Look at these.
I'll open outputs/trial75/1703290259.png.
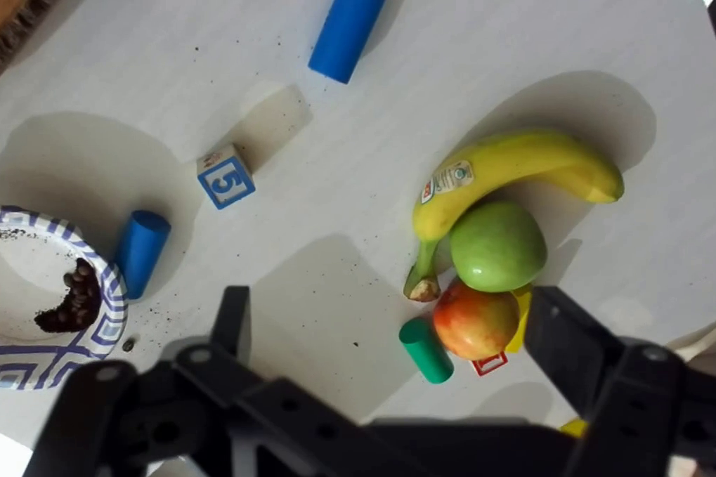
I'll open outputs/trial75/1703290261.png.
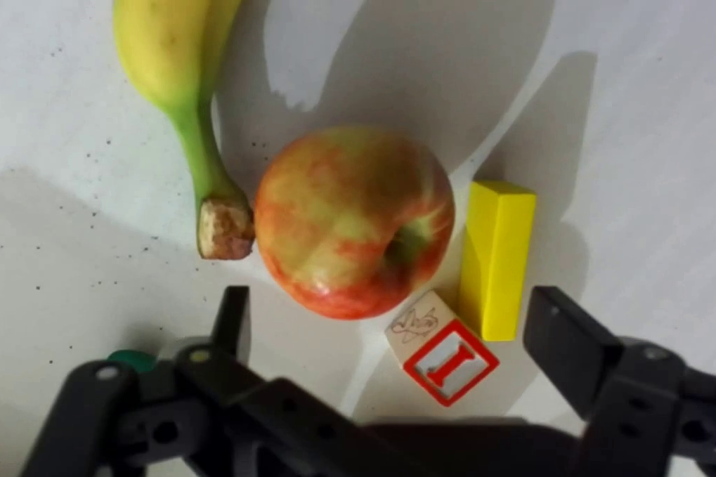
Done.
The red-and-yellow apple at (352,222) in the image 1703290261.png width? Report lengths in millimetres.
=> roughly 67 mm
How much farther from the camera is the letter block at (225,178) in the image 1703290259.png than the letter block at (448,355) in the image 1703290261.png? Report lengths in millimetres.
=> 138 mm
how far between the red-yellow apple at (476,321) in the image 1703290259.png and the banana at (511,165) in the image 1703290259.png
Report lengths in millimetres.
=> roughly 121 mm
